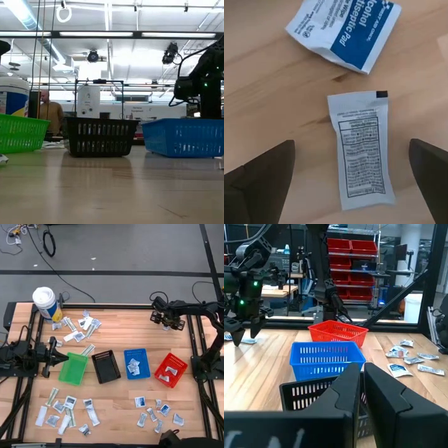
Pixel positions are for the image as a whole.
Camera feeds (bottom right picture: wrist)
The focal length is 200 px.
I need the actual distance from point column 419, row 365 to point column 296, row 372, not the on-screen one. I need it in centimeters. Round it. Return JSON. -> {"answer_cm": 32}
Work out how far point column 419, row 365 is from the camera's viewpoint. I need it in centimeters. Round it. Return JSON. -> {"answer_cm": 52}
Can you tell how far point column 408, row 359 is from the camera in centimeters? Round it. Return JSON. -> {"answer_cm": 55}
Am I right that point column 438, row 376 is closer to the camera than point column 326, row 287, or not? Return JSON. -> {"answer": true}
